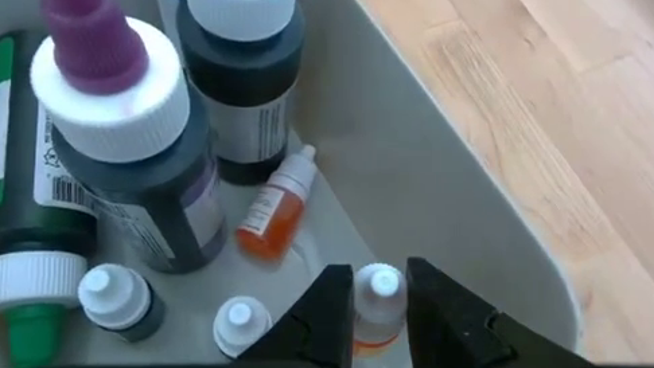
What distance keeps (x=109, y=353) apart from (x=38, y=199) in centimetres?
5.7

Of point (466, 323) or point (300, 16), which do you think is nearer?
point (466, 323)

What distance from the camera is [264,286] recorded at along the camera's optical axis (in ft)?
0.548

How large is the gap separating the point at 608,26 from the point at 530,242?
240 mm

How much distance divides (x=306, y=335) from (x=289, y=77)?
0.274ft

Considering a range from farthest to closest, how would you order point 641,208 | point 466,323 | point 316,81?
point 641,208, point 316,81, point 466,323

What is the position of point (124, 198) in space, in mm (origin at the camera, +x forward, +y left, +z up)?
(99, 45, -3)

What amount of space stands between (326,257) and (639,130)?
0.640 ft

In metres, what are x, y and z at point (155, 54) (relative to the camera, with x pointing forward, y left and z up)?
(0.087, 0.033, 0.025)

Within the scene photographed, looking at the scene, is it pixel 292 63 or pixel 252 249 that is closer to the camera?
pixel 292 63

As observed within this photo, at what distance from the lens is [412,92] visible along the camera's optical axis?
0.123 meters

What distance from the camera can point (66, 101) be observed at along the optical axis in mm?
81

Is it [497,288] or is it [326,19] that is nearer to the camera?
[497,288]

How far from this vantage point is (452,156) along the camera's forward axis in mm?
119

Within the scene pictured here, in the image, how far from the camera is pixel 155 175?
9.7cm

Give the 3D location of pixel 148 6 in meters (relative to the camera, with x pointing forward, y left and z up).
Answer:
(0.177, 0.070, 0.070)

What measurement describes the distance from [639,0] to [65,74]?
0.348m

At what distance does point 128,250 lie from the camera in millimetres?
163

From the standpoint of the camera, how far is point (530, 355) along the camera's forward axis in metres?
0.060

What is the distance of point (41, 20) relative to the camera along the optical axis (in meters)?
0.159

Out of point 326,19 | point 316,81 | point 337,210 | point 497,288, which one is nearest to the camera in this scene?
point 497,288

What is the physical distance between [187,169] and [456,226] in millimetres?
76

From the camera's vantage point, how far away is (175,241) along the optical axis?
0.129 meters
